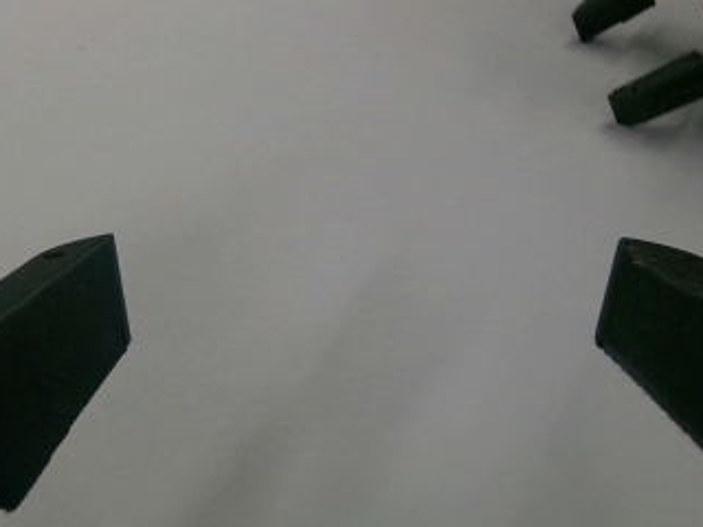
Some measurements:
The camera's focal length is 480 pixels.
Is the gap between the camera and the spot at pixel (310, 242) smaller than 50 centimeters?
yes

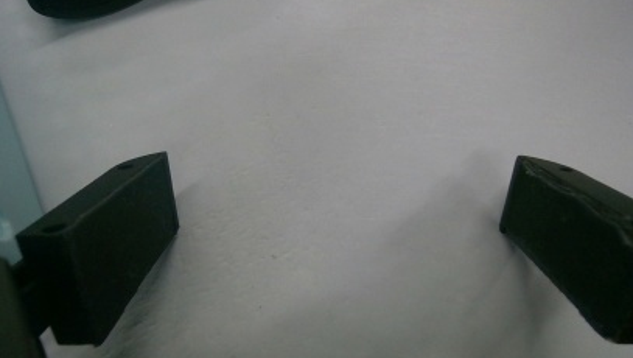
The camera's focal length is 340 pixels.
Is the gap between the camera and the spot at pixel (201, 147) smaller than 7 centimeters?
no

